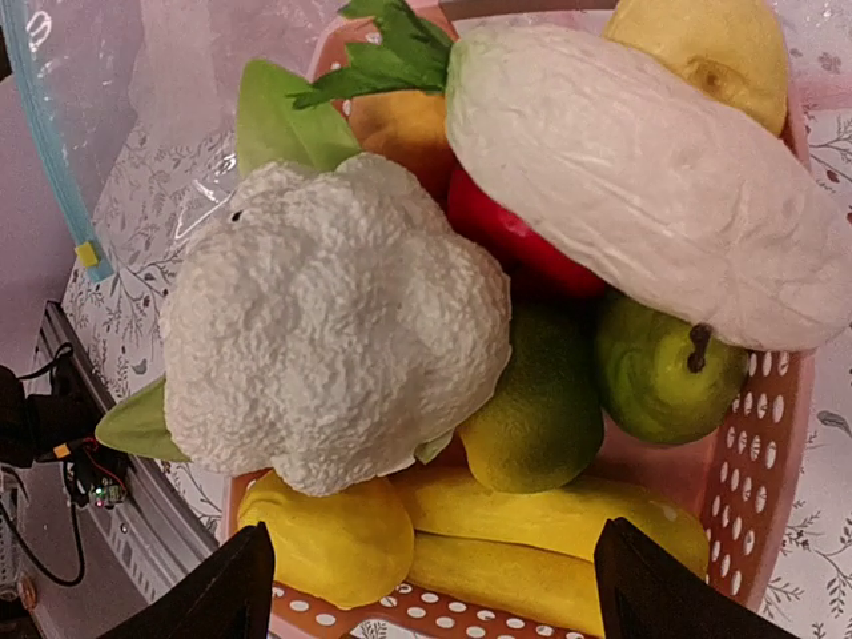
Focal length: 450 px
Q: Say how the jaws should travel, in their own frame, to arrive at the green pear at pixel 670,380.
A: 6.5 cm right / 2.4 cm up / 3.2 cm forward
B: 6.5 cm left / 2.4 cm up / 3.2 cm forward
C: 6.5 cm right / 2.4 cm down / 3.2 cm forward
D: 6.5 cm left / 2.4 cm down / 3.2 cm forward
A: A
Q: Say how the jaws should travel, in their own frame, to arrive at the white cauliflower at pixel 336,326.
A: 2.3 cm right / 4.0 cm up / 3.3 cm forward
B: 2.3 cm left / 4.0 cm down / 3.3 cm forward
C: 2.3 cm right / 4.0 cm down / 3.3 cm forward
D: 2.3 cm left / 4.0 cm up / 3.3 cm forward
A: D
Q: How far is the fingertip position from the yellow-green fruit at pixel 344,545?
A: 3.8 cm
B: 6.6 cm
A: B
